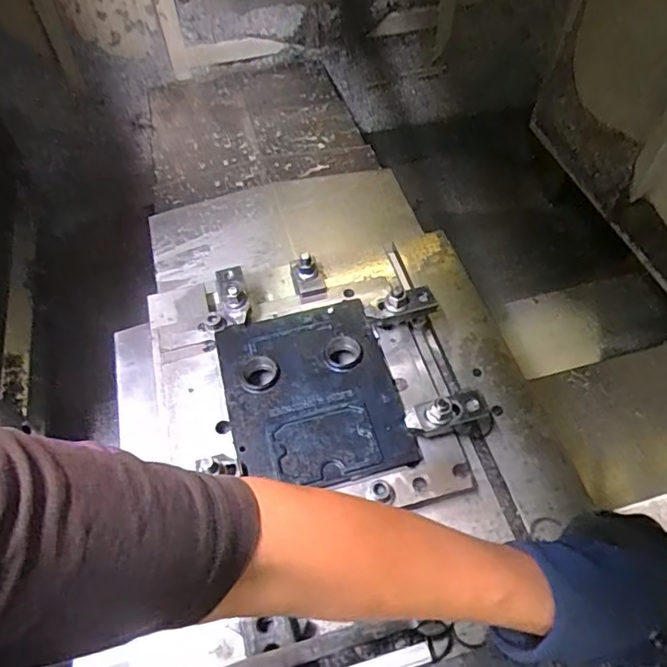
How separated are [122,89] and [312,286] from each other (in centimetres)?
97.7

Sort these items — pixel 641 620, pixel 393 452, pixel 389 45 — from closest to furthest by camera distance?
1. pixel 641 620
2. pixel 393 452
3. pixel 389 45

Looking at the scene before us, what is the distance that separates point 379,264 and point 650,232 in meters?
0.745

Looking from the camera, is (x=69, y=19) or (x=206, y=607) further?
(x=69, y=19)

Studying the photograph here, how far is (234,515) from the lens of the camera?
261 mm

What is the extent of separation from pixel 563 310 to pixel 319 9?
91.1cm

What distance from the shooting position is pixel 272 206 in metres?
1.023

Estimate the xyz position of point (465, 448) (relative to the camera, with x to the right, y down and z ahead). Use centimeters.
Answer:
(16.9, 14.6, 68.1)

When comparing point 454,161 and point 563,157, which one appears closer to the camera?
point 563,157

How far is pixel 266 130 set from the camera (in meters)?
1.176

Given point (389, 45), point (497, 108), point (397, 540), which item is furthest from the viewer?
point (497, 108)

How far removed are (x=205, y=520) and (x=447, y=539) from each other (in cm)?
15.4

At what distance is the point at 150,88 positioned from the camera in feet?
4.523

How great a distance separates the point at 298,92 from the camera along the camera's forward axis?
1361 millimetres

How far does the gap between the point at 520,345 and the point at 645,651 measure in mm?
931

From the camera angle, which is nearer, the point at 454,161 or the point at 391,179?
the point at 391,179

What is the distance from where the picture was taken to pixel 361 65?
138.4cm

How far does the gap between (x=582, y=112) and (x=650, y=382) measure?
716 mm

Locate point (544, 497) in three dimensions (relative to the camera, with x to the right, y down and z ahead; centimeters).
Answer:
(25.3, 19.6, 63.9)

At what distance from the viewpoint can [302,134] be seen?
3.646 feet

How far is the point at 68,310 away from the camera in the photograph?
128.0 cm

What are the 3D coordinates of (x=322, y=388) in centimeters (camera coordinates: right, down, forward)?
(-1.4, 7.0, 68.1)

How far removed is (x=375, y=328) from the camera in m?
0.742
